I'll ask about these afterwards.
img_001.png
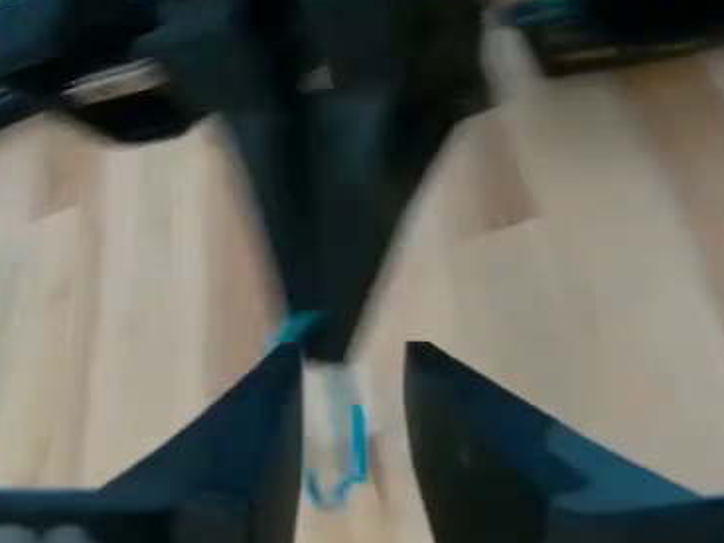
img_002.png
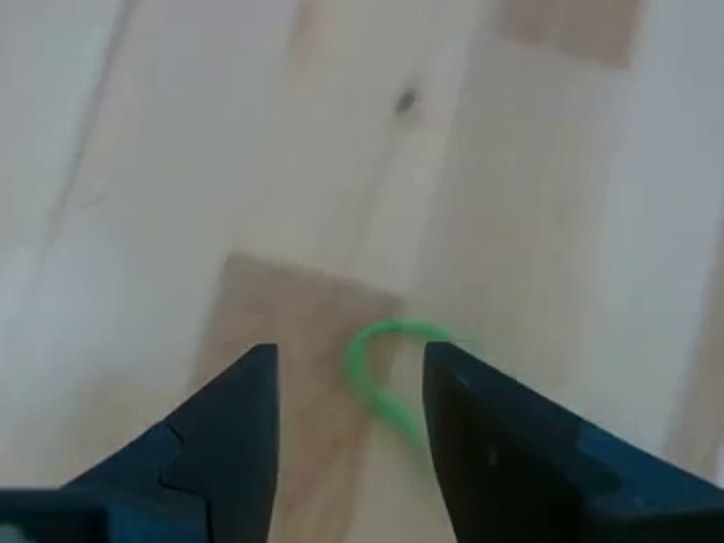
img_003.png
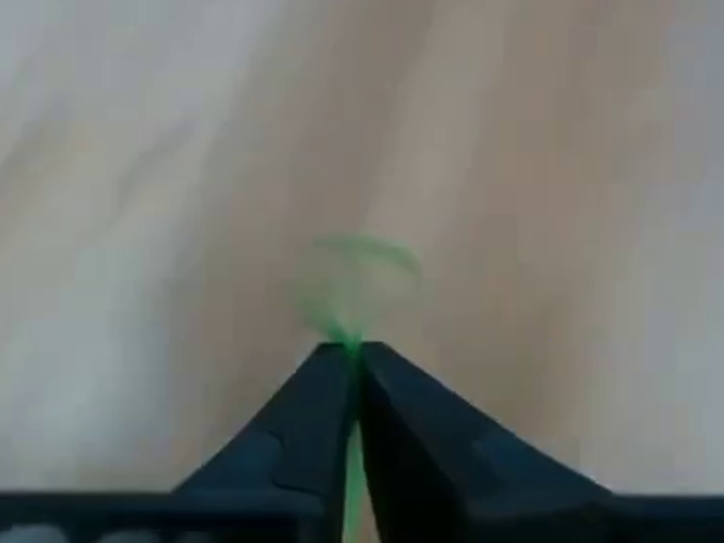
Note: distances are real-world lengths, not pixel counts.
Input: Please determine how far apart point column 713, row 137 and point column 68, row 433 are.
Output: 144 mm.
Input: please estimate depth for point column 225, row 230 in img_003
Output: 125 mm.
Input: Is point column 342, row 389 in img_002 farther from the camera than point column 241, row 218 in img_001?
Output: No.
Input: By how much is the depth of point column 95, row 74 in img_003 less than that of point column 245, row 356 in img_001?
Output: 179 mm.
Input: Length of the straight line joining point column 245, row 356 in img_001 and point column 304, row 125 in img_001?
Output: 182 mm.
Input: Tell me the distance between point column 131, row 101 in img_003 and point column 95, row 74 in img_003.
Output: 10 mm.
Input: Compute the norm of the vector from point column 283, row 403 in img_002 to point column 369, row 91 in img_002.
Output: 82 mm.
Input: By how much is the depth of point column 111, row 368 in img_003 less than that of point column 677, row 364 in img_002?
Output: 56 mm.
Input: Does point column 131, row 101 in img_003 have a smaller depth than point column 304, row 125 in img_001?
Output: Yes.
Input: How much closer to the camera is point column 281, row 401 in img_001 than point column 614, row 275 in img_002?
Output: 90 mm.
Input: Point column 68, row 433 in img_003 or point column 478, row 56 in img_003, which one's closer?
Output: Point column 68, row 433 in img_003.
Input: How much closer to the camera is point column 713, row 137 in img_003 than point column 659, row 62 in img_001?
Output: 169 mm.
